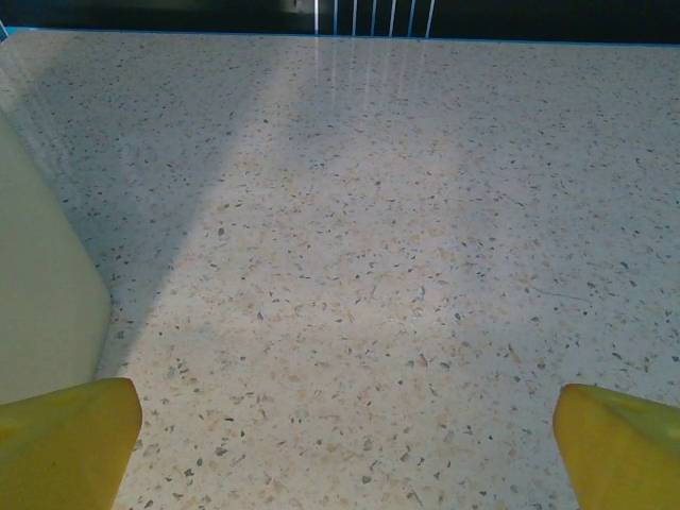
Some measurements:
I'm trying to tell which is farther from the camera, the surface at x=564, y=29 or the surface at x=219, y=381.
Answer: surface at x=564, y=29
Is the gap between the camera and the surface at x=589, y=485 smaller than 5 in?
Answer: yes
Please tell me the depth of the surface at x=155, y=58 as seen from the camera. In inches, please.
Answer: 13
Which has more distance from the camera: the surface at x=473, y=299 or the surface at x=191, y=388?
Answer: surface at x=473, y=299
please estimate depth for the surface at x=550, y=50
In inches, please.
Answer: 15
